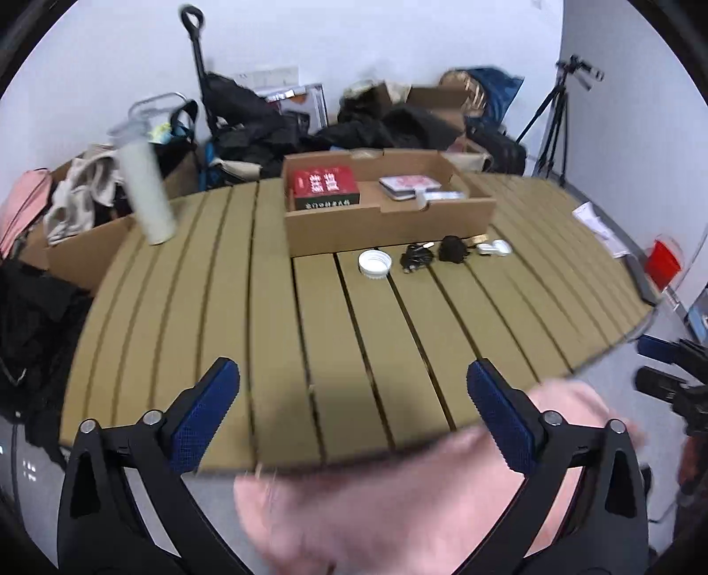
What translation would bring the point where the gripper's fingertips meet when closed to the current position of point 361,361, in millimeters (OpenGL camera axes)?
(10, -42, -129)

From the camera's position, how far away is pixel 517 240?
412mm

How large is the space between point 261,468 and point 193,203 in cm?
49.9

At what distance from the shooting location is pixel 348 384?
242mm

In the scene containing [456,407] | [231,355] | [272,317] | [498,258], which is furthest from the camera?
[498,258]

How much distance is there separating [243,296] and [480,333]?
0.282 meters

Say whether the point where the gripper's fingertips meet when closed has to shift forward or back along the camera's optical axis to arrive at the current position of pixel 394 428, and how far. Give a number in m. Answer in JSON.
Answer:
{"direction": "forward", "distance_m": 0.082}

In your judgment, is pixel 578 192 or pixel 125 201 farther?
pixel 578 192

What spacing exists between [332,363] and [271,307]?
0.098m

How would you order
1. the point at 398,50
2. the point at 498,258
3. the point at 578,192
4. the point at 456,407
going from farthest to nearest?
1. the point at 578,192
2. the point at 398,50
3. the point at 498,258
4. the point at 456,407

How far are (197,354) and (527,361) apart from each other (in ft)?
1.207

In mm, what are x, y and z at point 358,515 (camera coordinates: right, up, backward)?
(5, -170, -145)

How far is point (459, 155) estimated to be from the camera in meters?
0.633

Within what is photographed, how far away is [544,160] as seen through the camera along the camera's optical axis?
968mm

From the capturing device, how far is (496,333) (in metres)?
0.282

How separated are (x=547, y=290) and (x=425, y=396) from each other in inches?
10.38

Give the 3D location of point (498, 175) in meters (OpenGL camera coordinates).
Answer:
(0.397, 0.290, -0.620)

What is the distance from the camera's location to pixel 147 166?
298 millimetres

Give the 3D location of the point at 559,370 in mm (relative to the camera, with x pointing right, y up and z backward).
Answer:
(247, -105, -242)

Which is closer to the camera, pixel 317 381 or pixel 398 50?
pixel 317 381

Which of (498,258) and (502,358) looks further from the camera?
(498,258)

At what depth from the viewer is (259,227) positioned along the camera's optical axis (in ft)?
1.342

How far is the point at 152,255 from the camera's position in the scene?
1.187ft

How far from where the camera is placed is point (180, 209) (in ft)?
1.504

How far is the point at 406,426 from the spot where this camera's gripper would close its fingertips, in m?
0.133

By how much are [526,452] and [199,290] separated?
0.361 m

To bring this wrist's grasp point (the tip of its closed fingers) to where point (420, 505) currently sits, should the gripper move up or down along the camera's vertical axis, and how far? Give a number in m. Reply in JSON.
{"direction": "down", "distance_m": 0.118}
